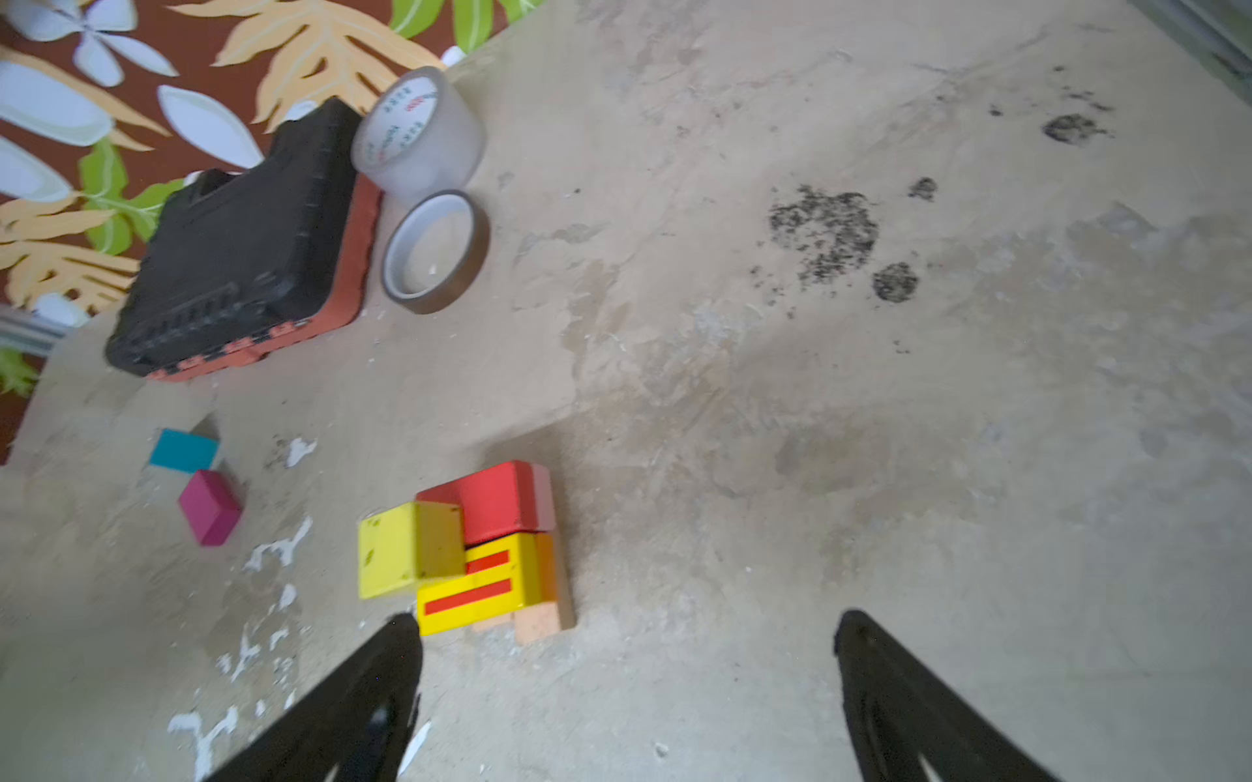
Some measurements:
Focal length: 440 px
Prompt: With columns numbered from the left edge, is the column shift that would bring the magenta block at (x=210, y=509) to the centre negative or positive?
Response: Positive.

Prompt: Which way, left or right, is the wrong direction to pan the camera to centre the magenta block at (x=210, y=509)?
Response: Right.

